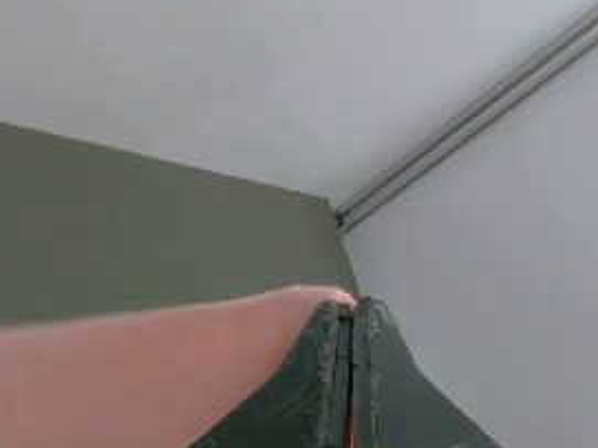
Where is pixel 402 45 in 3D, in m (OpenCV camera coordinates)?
(0.117, -0.201, 0.961)

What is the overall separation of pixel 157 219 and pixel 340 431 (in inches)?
35.12

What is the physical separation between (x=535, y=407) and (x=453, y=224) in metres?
0.260

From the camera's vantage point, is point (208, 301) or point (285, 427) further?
point (208, 301)

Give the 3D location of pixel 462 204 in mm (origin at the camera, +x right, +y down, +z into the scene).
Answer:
(216, -26, 1131)

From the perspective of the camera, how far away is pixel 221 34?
2.849 feet

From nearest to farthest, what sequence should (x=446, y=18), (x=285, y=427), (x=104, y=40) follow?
(x=285, y=427) < (x=104, y=40) < (x=446, y=18)

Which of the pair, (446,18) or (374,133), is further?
(374,133)

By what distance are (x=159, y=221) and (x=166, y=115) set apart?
11.7 centimetres

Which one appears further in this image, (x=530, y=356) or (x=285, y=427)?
(x=530, y=356)

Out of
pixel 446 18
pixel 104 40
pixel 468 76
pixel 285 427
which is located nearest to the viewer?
pixel 285 427

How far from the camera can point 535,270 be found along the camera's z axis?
1.041 metres

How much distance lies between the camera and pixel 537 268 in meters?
1.039

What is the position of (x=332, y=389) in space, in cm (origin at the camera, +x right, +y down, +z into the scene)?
(0.4, 1.9, 10.1)

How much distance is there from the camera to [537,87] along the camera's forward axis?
106.2cm

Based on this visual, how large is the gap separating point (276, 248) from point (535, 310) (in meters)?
0.325

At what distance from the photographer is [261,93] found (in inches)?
38.24

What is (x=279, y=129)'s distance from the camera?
3.416ft

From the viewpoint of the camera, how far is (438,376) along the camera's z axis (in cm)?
112.1

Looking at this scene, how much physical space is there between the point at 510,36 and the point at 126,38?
0.449m

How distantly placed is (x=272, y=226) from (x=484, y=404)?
1.135 ft

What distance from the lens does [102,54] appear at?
0.847m

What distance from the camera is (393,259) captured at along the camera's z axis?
1202 millimetres
